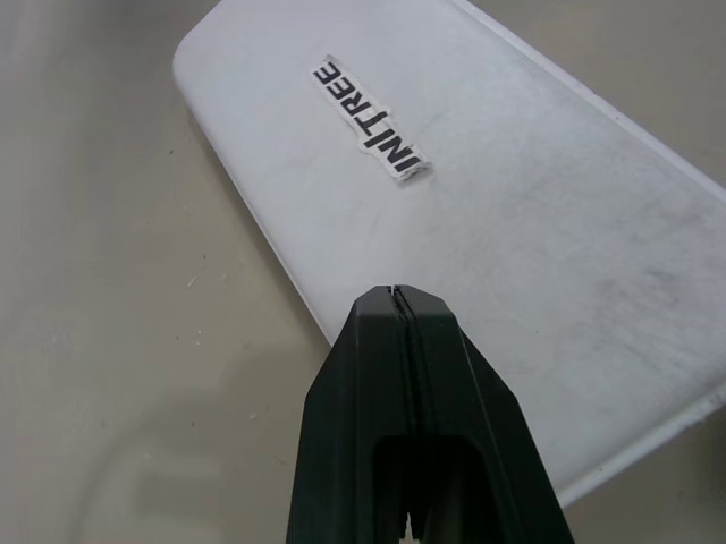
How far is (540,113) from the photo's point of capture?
10.6cm

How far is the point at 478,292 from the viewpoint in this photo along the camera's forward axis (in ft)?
0.33

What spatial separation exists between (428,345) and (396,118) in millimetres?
75

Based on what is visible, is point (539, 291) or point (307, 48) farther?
point (307, 48)

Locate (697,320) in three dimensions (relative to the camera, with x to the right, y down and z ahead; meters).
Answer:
(0.063, 0.009, 0.083)

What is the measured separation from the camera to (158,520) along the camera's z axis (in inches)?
5.32

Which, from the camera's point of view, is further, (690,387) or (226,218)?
(226,218)

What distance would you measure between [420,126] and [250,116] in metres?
0.06

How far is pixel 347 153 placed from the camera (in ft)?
0.41

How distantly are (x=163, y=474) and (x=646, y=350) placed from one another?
0.14 metres

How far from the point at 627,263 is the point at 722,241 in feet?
0.06

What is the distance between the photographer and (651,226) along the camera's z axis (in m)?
0.09

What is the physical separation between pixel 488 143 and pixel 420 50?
38 mm

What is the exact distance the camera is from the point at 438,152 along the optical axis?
0.11 metres

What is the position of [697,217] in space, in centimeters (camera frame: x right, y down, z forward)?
(6.7, -1.1, 8.8)

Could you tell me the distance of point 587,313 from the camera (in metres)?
0.09

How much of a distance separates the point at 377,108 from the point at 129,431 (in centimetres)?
13.3

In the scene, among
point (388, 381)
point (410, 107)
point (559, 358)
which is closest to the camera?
point (388, 381)

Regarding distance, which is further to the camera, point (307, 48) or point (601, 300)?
point (307, 48)

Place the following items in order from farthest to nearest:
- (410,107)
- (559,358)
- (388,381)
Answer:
(410,107), (559,358), (388,381)

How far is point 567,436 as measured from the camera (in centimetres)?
8.6

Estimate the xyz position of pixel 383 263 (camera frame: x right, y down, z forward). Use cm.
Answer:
(0.6, -0.3, 11.3)

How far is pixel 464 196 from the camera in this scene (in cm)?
10.9
